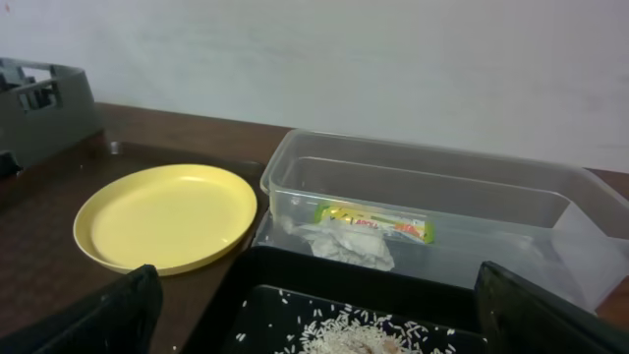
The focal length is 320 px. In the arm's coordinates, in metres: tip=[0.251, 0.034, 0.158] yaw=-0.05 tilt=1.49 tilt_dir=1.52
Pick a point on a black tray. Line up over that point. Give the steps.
Black tray: pixel (265, 285)
Going straight down, the gripper lands: below the picture
Offset right in the picture ~ -0.035 m
Offset up in the picture ~ 0.142 m
Picture right, in the arm's axes = (cos(yaw), sin(yaw)) = (cos(-0.05), sin(-0.05)) = (0.999, -0.050)
Picture up, in the arm's axes = (-sin(yaw), cos(yaw)) = (0.050, 0.999)
Move = offset right * picture right + offset up * picture up = -0.035 * (0.999, -0.050) + 0.142 * (0.050, 0.999) = (-0.028, 0.144) m
New position = tip + move = (0.251, 0.034) + (-0.028, 0.144) = (0.223, 0.178) m
Length of the move = sqrt((-0.028)**2 + 0.144**2) = 0.147 m
Lined up before the move (within 0.02 m)? 0.147 >= 0.02, so no
